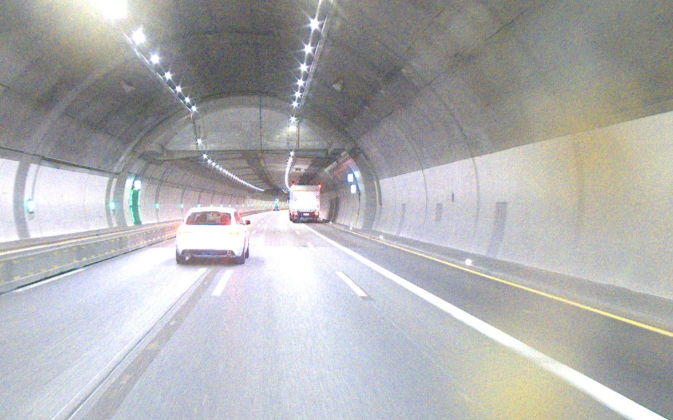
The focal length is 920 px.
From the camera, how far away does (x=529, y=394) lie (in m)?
7.84

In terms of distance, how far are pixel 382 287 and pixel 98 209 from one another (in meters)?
38.1

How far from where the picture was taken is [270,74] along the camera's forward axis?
47.9 metres

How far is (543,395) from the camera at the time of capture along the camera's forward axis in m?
7.84

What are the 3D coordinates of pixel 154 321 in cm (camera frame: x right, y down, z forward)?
(-239, 139, 1202)

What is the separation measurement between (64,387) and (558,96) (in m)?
15.4

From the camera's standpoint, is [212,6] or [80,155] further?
[80,155]

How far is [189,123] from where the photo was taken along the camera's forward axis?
62.4 metres

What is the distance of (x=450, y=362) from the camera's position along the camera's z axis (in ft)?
30.6

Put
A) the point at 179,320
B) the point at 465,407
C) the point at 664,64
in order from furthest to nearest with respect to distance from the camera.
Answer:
the point at 664,64
the point at 179,320
the point at 465,407

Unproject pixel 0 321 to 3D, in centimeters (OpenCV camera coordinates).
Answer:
(-435, 138, 1175)

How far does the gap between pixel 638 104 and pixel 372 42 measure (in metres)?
15.1

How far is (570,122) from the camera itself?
20626 millimetres

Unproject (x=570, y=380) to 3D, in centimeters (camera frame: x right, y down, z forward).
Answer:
(211, 147, 847)

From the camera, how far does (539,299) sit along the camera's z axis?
15781 mm

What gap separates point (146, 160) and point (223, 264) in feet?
132

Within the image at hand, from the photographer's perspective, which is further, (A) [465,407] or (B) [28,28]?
(B) [28,28]

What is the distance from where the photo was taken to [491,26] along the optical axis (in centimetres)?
2124

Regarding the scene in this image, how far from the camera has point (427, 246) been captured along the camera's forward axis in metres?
34.2

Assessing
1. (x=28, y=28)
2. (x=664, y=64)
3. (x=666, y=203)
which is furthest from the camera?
(x=28, y=28)

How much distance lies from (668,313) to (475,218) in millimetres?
17752

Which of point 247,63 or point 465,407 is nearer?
point 465,407

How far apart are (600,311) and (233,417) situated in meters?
8.81
